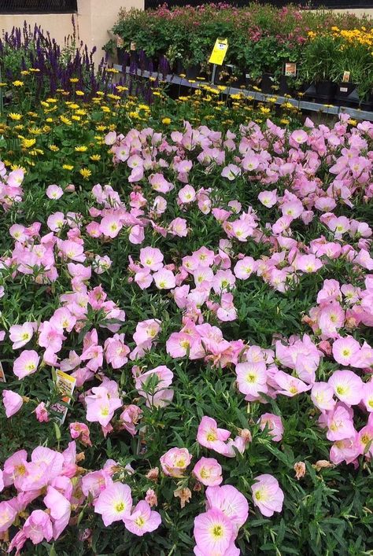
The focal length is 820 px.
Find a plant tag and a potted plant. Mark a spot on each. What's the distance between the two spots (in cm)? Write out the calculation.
Plant tag: pixel (65, 392), depth ≈ 136.1 cm
Potted plant: pixel (320, 66), depth ≈ 401.2 cm
Offset in the image plane ≈ 149.2 cm
Depth offset = 401.2 - 136.1 = 265.1 cm
Total distance = sqrt(offset in the image plane^2 + depth offset^2) = sqrt(149.2^2 + 265.1^2) = 304.2 cm
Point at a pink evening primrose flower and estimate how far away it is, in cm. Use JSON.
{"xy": [57, 510], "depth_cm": 117.6}
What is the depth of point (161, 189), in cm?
205.7
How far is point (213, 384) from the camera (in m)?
1.396
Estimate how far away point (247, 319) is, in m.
1.543
